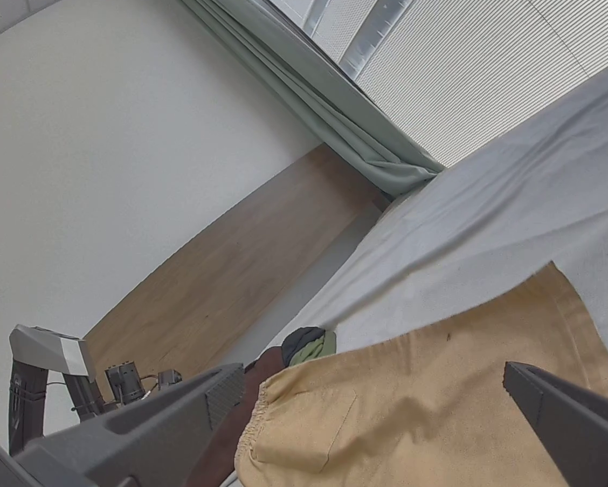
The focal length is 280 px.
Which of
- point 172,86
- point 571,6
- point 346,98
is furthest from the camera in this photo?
point 172,86

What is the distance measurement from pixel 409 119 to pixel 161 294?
1.192 meters

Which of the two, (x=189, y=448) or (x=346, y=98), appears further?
(x=346, y=98)

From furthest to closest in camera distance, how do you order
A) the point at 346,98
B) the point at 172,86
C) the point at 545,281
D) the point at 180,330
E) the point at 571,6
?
the point at 172,86 → the point at 346,98 → the point at 180,330 → the point at 571,6 → the point at 545,281

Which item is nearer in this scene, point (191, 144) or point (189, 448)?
point (189, 448)

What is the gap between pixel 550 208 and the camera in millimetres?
270

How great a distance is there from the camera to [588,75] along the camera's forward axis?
482 mm

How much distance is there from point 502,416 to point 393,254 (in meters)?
0.553

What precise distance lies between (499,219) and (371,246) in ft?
1.976

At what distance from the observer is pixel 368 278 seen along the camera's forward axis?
2.320ft

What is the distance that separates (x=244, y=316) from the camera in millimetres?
1034

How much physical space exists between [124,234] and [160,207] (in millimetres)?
177

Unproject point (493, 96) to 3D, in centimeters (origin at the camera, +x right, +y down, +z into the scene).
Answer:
(65.5, -53.2, 76.5)

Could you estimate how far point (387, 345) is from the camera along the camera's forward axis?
0.335 meters

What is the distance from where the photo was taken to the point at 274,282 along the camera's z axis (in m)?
1.104

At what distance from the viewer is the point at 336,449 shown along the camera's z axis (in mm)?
252

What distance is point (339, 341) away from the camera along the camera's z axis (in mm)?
535

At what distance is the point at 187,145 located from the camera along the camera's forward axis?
1202mm

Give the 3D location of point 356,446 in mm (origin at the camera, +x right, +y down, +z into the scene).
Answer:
(42, 199, 238)

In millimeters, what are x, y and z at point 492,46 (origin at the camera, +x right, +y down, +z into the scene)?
(597, -667, 657)

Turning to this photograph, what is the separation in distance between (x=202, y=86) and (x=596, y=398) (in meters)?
1.625

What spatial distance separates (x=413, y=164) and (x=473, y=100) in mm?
374

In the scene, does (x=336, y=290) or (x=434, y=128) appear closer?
(x=336, y=290)
